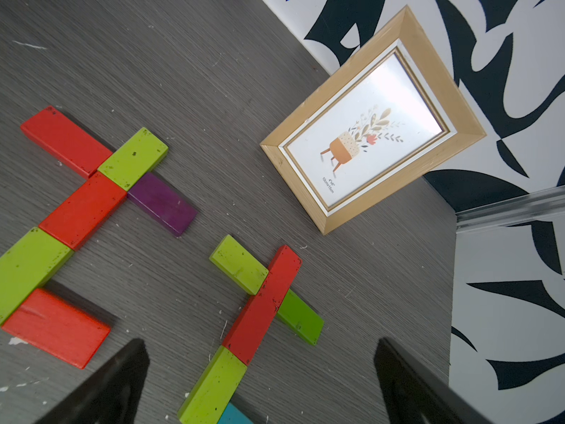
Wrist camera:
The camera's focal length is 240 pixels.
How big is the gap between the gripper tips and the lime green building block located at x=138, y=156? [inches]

8.0 in

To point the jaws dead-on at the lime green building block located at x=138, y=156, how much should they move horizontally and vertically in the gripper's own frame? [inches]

left 4.8 in; up 1.3 in

